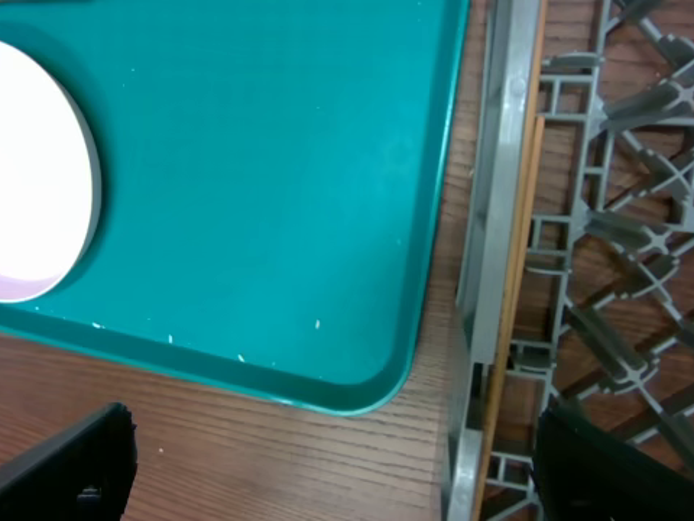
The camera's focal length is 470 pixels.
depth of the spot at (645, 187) 23.6 cm
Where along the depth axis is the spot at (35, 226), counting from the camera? 34.2 cm
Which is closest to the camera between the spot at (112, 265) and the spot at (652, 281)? the spot at (652, 281)
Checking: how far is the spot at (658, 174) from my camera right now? 23.3 cm
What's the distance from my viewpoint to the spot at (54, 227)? 33.7 cm
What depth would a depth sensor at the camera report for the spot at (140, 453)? 36.5 cm
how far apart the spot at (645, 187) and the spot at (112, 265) 33.8 cm
